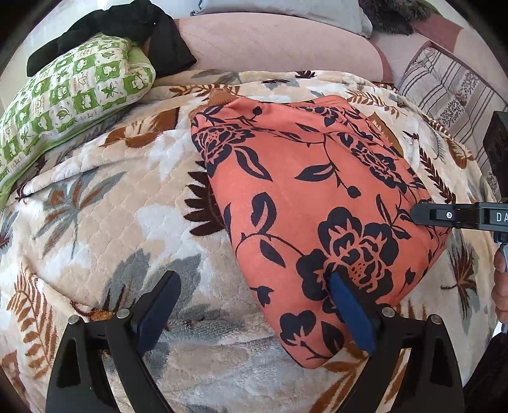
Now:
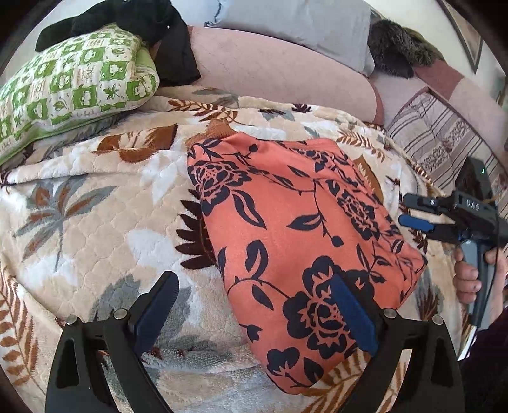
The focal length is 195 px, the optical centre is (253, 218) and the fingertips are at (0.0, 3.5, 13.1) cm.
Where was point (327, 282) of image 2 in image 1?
[345, 237]
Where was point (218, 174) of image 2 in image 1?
[220, 135]
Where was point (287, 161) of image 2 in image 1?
[294, 119]
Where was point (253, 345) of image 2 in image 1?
[264, 309]
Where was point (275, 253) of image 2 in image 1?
[283, 206]
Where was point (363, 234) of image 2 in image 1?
[385, 182]
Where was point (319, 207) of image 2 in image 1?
[331, 157]
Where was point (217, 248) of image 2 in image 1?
[222, 206]
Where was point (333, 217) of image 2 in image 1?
[347, 167]
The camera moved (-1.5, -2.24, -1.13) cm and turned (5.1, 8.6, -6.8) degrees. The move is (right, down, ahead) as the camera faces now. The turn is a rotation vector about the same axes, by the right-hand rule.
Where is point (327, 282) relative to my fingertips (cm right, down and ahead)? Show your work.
Match in image 1: (345, 237)
Lens distortion: too large to triangulate
Estimated depth ≈ 13.3 cm
Right of the camera ≈ 5.5 cm
Down from the camera ≈ 4.8 cm
From the fingertips = (right, down, depth) − fingertips = (5.5, 4.8, 13.3) − (0.0, 3.5, 13.1) = (5.5, 1.3, 0.2) cm
Between the fingers? no
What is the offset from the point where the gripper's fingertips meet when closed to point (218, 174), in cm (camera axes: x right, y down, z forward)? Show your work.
Match in image 1: (220, 135)
Lens distortion: too large to triangulate
Estimated depth ≈ 17.3 cm
Right of the camera = (x − centre x) × depth / focal length = (218 − 253) × 17.3 / 195 = -3.1 cm
Down from the camera = (y − centre y) × depth / focal length = (174 − 218) × 17.3 / 195 = -3.9 cm
From the fingertips = (right, down, depth) − fingertips = (-3.1, -3.9, 17.3) − (0.0, 3.5, 13.1) = (-3.1, -7.4, 4.2) cm
Between the fingers? no
